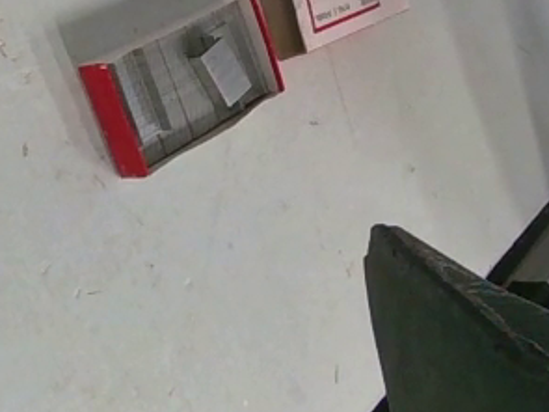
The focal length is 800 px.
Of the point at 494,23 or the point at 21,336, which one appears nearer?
the point at 21,336

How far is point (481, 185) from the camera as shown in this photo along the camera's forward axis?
391 mm

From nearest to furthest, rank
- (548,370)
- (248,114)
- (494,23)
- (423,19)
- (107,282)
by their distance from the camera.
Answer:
(548,370) → (107,282) → (248,114) → (423,19) → (494,23)

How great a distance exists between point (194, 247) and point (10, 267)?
67 millimetres

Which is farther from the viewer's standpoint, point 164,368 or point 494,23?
point 494,23

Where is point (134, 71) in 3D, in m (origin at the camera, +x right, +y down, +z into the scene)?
(-0.041, -0.039, 0.228)

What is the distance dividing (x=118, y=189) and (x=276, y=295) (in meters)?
0.078

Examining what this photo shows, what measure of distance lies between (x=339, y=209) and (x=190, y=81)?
96mm

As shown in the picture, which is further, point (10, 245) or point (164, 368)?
point (164, 368)

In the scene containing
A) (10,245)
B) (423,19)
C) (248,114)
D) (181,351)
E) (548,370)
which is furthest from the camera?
(423,19)

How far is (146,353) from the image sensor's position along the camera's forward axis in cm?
24.7

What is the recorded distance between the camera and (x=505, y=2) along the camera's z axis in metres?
0.409

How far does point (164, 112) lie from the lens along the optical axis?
237mm

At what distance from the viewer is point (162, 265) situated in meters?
0.251

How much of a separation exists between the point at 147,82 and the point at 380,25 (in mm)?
136

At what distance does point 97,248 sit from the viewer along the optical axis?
0.233 meters

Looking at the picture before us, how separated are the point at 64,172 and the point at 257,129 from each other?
0.081 m

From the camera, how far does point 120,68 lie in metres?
0.224

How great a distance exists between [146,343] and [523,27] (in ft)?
0.910

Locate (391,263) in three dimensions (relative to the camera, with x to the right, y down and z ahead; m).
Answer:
(0.018, 0.009, 0.135)

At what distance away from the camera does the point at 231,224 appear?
274 millimetres

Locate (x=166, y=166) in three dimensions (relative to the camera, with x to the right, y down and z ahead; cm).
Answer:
(-3.5, -1.3, 25.2)

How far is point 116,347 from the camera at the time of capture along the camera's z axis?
23.9 cm
